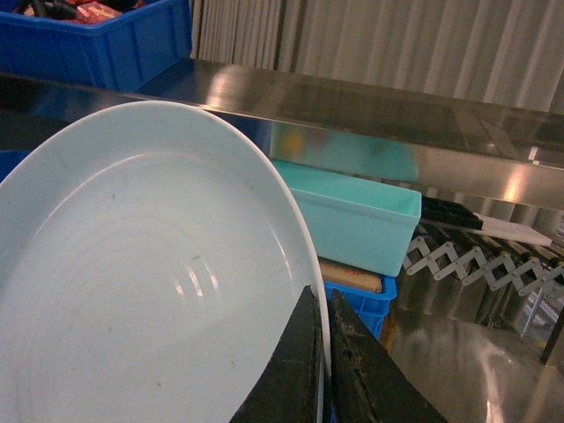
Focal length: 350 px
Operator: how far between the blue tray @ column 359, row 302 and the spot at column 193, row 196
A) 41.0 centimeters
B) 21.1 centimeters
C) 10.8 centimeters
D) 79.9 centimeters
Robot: A) 41.0 centimeters
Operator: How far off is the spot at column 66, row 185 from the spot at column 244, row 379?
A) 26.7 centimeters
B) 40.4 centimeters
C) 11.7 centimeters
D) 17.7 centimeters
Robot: C) 11.7 centimeters
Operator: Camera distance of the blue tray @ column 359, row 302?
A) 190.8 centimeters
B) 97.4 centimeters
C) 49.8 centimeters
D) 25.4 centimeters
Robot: C) 49.8 centimeters
